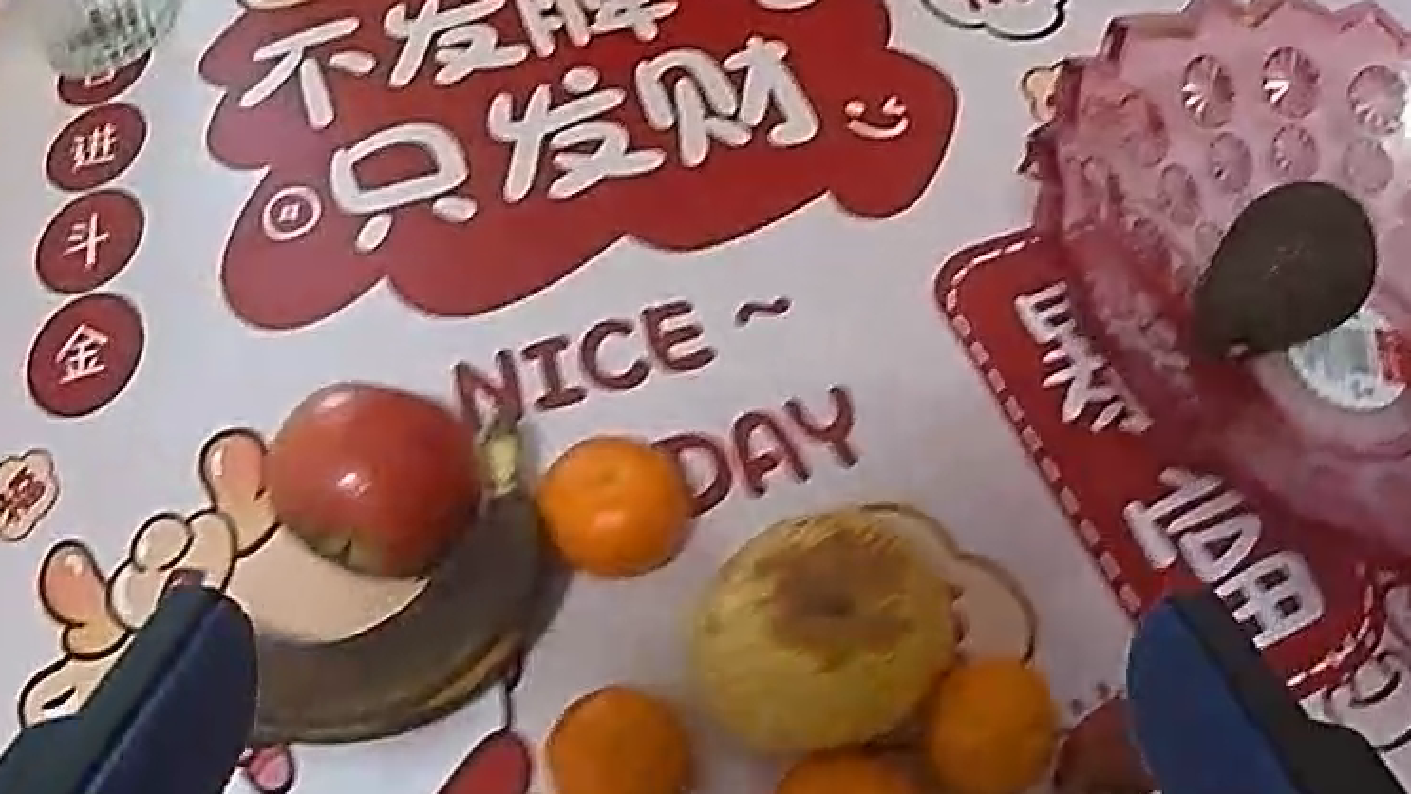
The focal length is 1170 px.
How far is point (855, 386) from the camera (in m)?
0.403
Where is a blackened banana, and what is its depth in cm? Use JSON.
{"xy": [401, 652], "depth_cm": 31.6}
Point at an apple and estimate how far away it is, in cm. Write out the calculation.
Pixel: (371, 498)
Edge pixels: (272, 441), (478, 516)
Apparent size = √((478 - 272)² + (516 - 441)²) = 219 px
Real size ≈ 6.5 cm
Distance from the camera = focal length × real size / apparent size = 1170 × 6.5 / 219 = 34.7 cm
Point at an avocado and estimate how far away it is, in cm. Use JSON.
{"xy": [1282, 268], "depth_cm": 36.7}
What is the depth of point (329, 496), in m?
0.323
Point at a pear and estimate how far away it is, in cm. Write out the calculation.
Pixel: (823, 652)
Edge pixels: (727, 729), (911, 545)
Apparent size = √((911 - 727)² + (729 - 545)²) = 260 px
Real size ≈ 6.8 cm
Distance from the camera = focal length × real size / apparent size = 1170 × 6.8 / 260 = 30.6 cm
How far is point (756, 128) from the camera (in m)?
0.492
